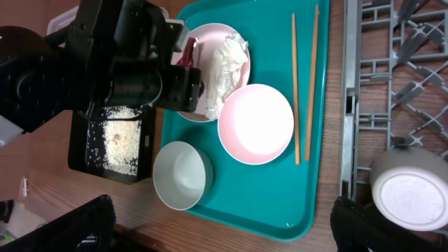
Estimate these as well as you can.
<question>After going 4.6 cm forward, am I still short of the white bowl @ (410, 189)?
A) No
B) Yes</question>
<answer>B</answer>
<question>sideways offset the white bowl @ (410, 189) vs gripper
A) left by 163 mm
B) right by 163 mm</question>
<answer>B</answer>
